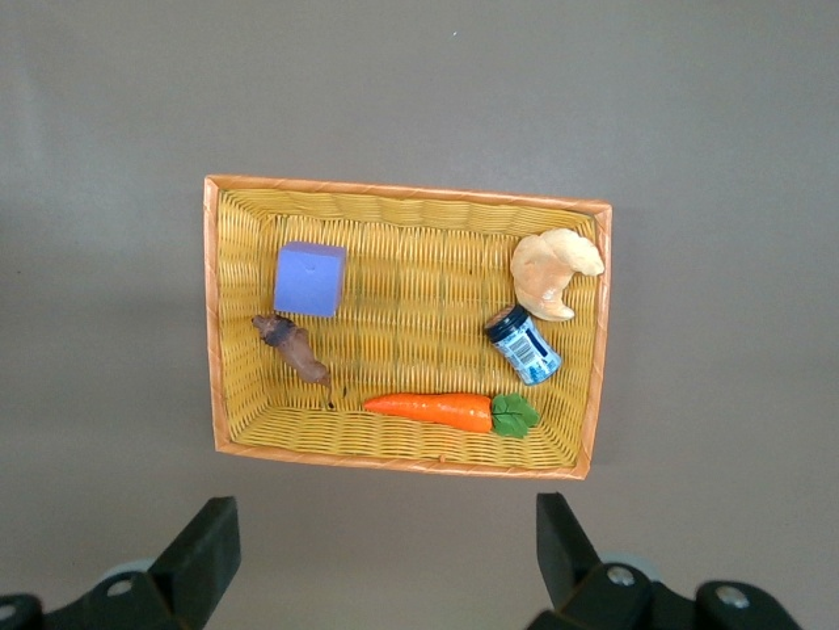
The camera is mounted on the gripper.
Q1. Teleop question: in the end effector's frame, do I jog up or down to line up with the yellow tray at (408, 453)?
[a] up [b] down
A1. [b] down

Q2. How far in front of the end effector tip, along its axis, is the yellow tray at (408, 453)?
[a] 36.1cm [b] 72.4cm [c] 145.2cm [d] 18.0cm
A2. [a] 36.1cm

